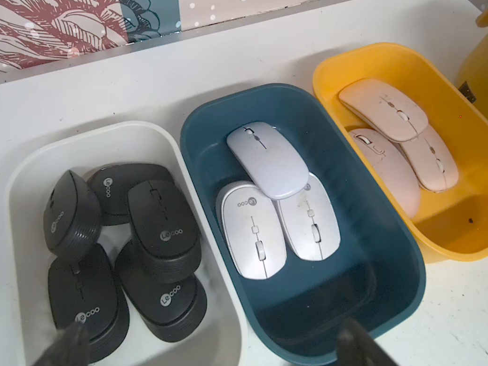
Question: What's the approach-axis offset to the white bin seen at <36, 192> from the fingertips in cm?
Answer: 20.5

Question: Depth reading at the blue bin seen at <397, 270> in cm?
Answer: 29.4

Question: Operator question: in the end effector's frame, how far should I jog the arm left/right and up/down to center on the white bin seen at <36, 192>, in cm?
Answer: left: 17.4 and down: 8.7

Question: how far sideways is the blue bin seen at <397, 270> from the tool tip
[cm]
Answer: right: 17.3

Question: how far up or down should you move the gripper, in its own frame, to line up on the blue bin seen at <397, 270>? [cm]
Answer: down: 13.5

